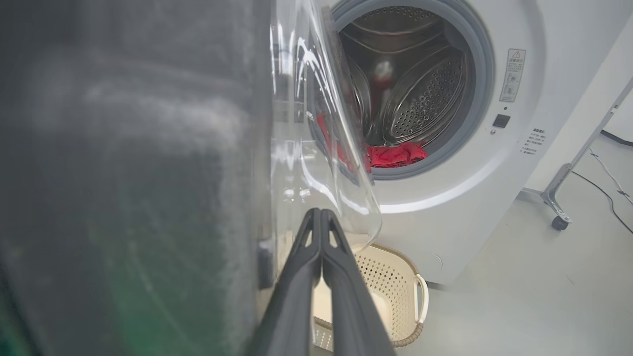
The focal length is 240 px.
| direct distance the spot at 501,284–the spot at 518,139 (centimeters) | 47.1 |
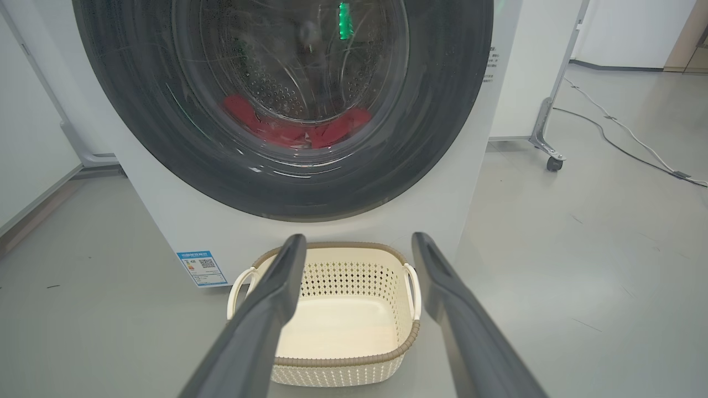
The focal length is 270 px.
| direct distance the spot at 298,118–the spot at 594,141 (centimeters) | 131.7 |
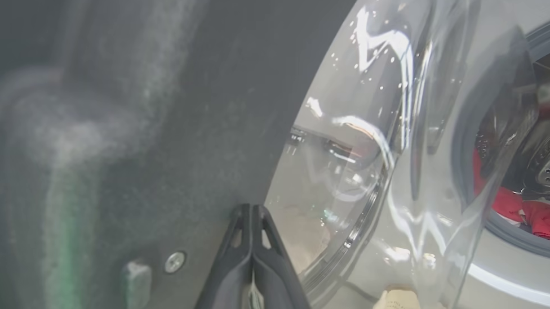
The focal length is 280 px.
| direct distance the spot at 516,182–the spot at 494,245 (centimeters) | 9.6 |
